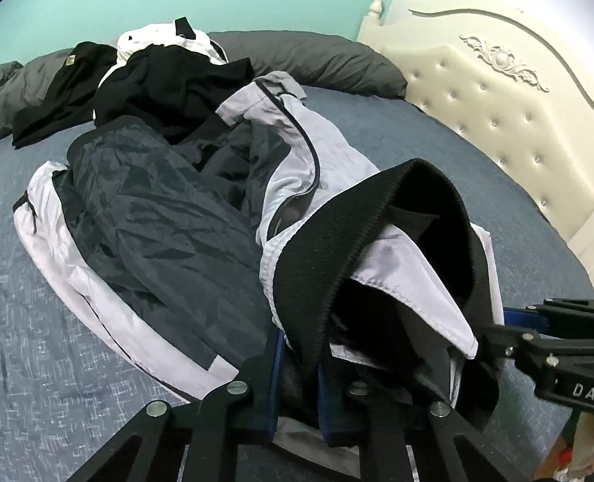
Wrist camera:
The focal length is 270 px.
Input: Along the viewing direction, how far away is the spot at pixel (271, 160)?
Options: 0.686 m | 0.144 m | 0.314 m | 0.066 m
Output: 0.314 m
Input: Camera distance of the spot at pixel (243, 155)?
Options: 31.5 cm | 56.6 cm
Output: 31.5 cm
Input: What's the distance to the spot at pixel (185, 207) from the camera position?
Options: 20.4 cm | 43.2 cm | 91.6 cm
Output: 20.4 cm
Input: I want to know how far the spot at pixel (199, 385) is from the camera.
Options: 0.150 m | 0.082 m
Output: 0.150 m
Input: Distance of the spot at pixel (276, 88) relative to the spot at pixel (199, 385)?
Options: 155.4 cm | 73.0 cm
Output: 73.0 cm
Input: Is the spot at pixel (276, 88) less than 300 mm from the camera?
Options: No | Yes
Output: No
